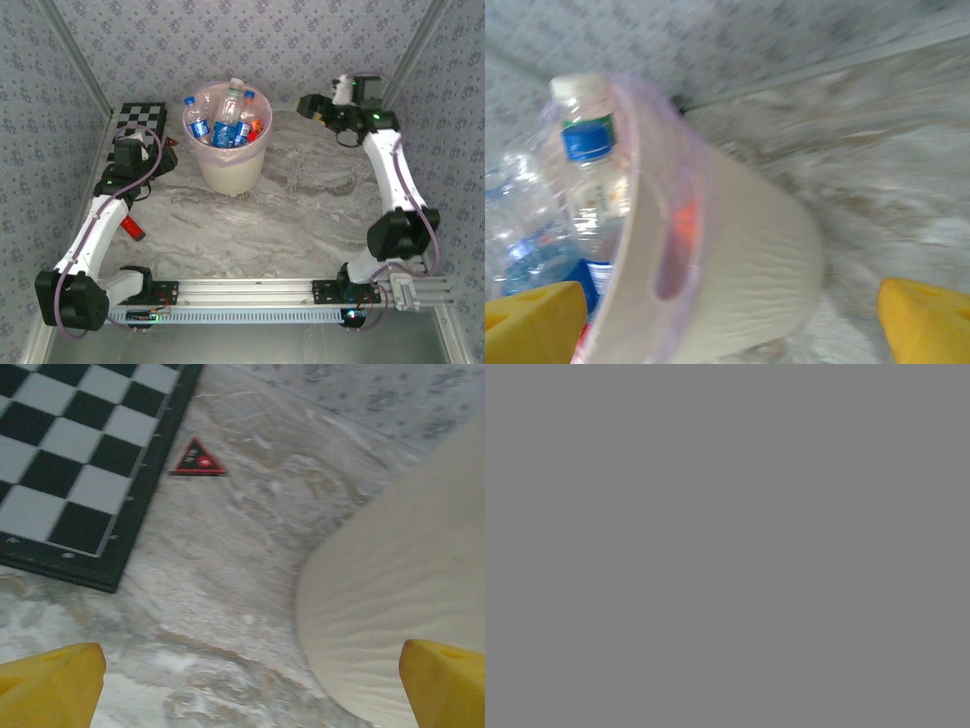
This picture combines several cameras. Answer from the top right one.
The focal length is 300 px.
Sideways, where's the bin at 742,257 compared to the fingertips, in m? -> 0.011 right
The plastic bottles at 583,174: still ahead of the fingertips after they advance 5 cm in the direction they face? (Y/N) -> Y
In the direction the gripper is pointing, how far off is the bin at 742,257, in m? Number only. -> 0.121
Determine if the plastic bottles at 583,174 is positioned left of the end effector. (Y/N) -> Y
